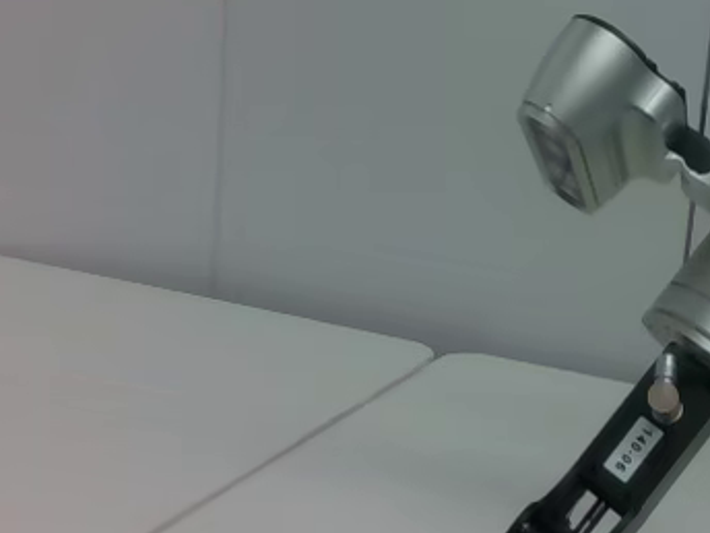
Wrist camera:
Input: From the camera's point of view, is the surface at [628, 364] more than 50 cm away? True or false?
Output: true
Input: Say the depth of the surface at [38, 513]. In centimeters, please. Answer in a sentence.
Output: Measured from the camera, the surface at [38, 513] is 63.8 cm away.
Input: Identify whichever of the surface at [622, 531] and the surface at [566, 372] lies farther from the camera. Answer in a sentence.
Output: As for the surface at [622, 531] and the surface at [566, 372], the farther away is the surface at [566, 372].
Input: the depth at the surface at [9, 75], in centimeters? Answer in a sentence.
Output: The surface at [9, 75] lies at roughly 108.7 cm from the camera.
